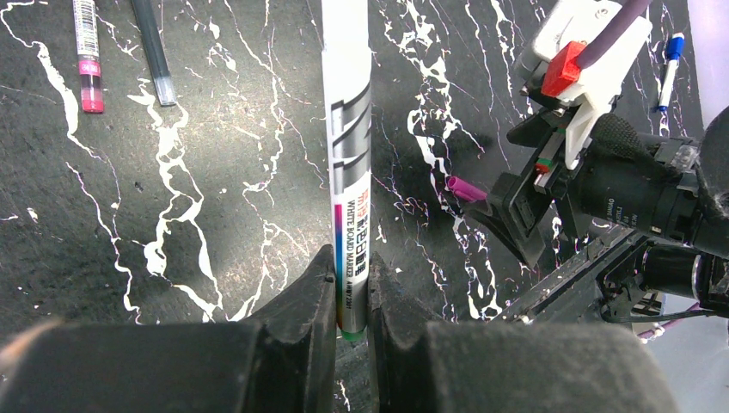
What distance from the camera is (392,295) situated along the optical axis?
0.310 feet

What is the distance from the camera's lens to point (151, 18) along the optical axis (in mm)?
215

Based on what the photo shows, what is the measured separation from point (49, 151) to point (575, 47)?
265 mm

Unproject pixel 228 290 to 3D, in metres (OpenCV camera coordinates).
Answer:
(-0.085, 0.053, 0.244)

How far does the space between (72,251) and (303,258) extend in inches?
5.36

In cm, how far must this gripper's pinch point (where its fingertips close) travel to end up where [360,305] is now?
3.9

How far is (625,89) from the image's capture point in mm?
460

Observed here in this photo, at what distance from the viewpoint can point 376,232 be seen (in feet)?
0.973

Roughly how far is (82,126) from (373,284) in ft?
0.649

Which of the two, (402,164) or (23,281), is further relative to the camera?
(402,164)

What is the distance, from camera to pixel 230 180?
0.794ft

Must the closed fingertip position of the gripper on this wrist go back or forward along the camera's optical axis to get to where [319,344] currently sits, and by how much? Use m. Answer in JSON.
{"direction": "back", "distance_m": 0.072}

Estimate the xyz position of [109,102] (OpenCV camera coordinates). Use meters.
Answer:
(-0.141, -0.061, 0.209)

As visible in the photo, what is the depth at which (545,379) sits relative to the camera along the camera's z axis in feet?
0.101

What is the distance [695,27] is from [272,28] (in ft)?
2.111

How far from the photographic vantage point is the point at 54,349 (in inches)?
1.27

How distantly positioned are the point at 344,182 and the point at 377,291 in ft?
0.101

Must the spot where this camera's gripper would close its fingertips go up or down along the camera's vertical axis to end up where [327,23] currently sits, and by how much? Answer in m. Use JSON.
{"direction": "up", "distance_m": 0.052}

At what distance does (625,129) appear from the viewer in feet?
0.711

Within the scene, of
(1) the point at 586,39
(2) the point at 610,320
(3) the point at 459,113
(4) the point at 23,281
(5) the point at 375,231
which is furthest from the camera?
(2) the point at 610,320

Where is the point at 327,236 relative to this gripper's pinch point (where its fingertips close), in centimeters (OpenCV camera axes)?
(-2.0, 0.2, 12.7)

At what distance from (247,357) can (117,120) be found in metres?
0.224

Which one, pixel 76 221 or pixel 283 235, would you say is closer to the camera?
pixel 76 221

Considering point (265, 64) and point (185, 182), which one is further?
point (265, 64)

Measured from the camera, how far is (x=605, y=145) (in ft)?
0.711

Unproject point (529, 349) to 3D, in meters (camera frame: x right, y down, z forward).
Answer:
(0.015, 0.012, 0.032)

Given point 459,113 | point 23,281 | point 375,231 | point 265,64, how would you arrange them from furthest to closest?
point 459,113
point 375,231
point 265,64
point 23,281
